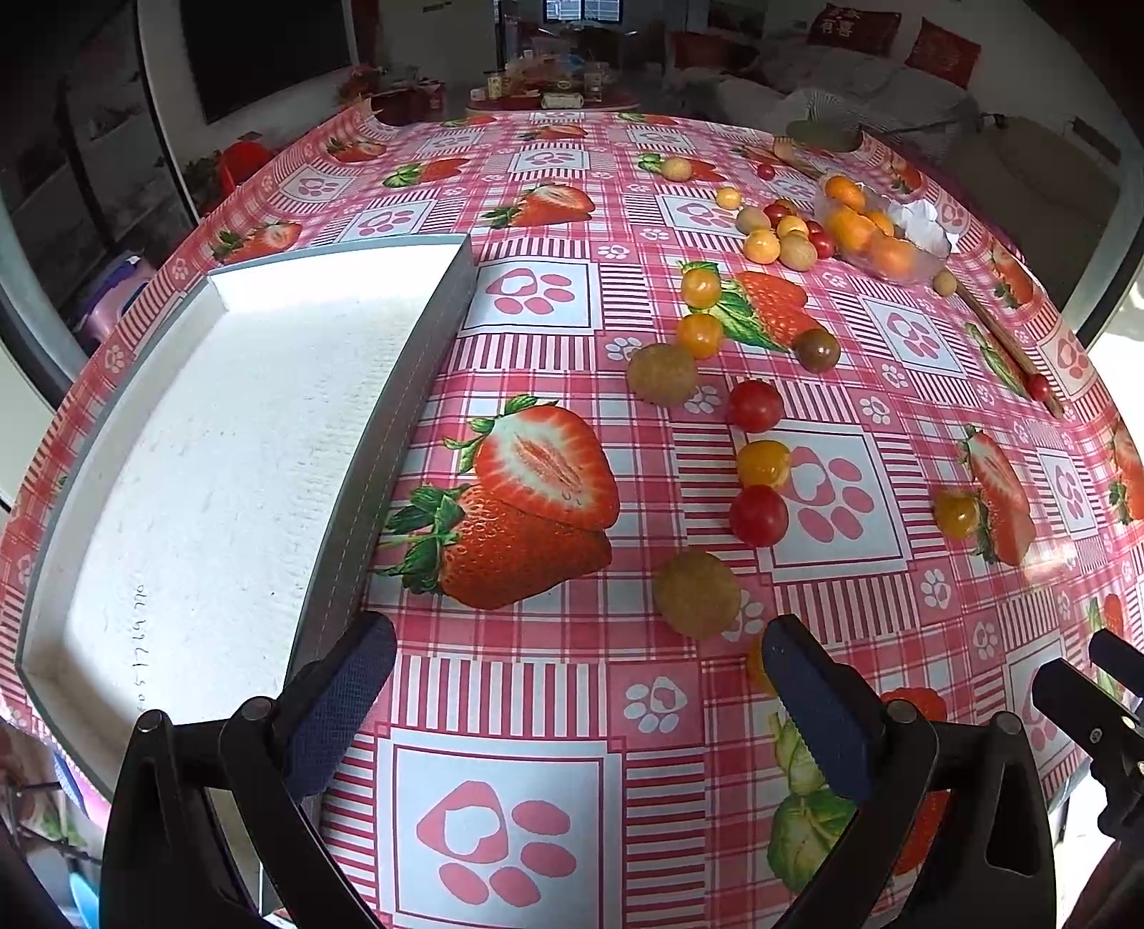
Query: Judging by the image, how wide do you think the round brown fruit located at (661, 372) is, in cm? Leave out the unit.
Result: 2.8
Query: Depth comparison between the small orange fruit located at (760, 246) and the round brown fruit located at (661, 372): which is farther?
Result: small orange fruit
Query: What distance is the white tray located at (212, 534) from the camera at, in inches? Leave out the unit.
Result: 5.5
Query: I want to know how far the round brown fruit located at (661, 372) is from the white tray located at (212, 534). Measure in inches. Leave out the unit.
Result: 7.9
